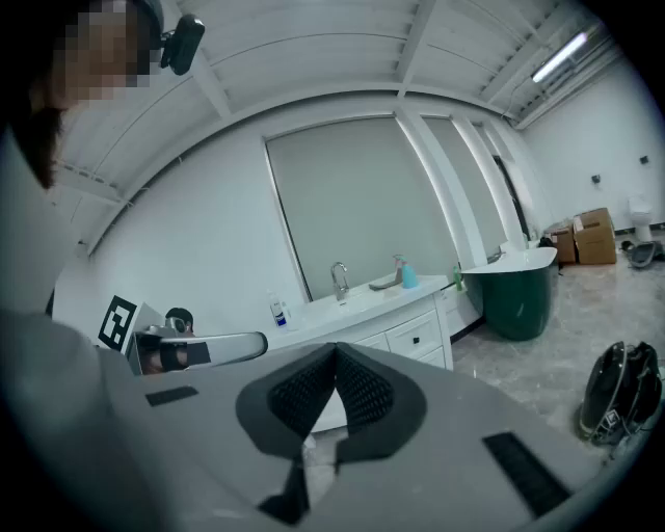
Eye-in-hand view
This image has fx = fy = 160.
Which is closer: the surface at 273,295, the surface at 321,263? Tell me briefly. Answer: The surface at 273,295, it seems.
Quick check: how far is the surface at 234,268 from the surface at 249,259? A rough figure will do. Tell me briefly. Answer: 159mm
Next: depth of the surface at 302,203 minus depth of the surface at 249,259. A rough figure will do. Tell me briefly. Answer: Close to 230mm.
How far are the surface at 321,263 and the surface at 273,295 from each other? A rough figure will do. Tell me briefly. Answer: Estimated: 560mm.
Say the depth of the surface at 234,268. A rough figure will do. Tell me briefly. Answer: Depth: 1130mm.
